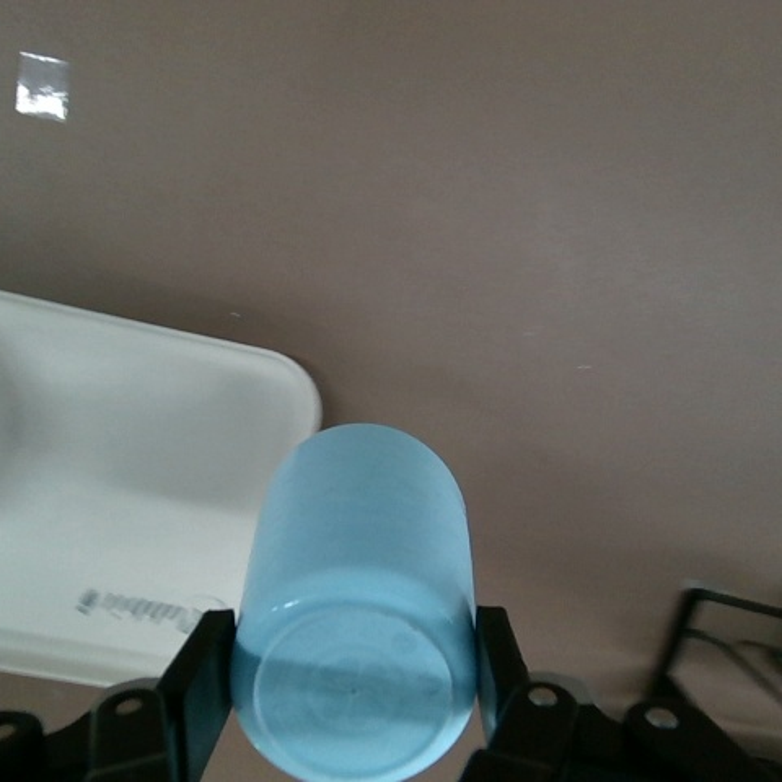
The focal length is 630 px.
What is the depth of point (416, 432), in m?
0.367
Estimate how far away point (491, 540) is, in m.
0.382
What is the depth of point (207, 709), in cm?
13.3
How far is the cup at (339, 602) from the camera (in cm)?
14.6
